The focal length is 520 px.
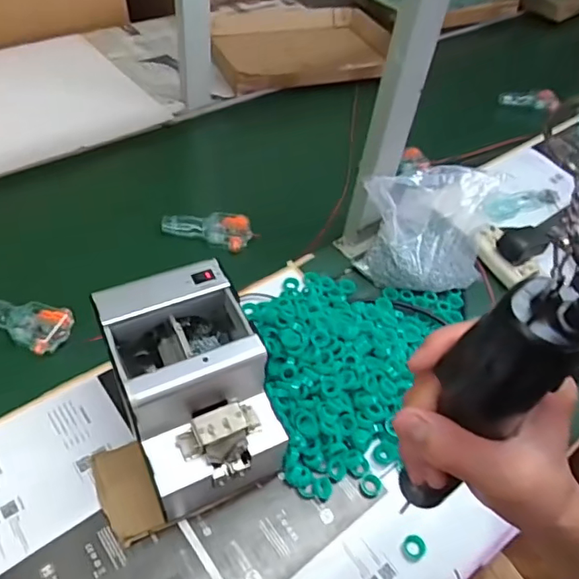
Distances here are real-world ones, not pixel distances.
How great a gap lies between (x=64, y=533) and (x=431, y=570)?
0.349 m

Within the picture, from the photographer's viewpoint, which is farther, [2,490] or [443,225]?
[443,225]

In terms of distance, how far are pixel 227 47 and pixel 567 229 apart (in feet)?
2.551

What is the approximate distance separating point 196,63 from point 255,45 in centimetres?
30.1

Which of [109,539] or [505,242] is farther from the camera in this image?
[505,242]

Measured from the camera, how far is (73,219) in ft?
2.589

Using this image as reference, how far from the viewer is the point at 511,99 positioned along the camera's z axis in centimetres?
111.3

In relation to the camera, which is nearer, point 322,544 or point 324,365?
point 322,544

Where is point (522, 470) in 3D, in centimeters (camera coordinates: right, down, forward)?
(11.2, 8.7, 25.2)

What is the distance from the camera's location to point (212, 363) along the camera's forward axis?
448 millimetres

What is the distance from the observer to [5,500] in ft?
1.633

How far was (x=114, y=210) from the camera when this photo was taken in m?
0.789

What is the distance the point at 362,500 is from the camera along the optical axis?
0.535 metres

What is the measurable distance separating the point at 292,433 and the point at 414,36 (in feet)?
1.397

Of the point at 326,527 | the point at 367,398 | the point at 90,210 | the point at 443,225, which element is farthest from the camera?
the point at 90,210

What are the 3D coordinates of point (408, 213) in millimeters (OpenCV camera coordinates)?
(173, -110, 760)

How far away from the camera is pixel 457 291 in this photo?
0.728 m

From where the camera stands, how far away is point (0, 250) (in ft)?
2.526

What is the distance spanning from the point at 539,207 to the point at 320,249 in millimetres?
360

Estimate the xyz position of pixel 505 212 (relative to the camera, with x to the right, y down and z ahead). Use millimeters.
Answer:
(335, -120, 815)

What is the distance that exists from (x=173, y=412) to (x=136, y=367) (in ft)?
0.269

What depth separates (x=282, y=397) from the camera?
570mm

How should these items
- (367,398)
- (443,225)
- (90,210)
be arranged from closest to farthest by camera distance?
(367,398), (443,225), (90,210)
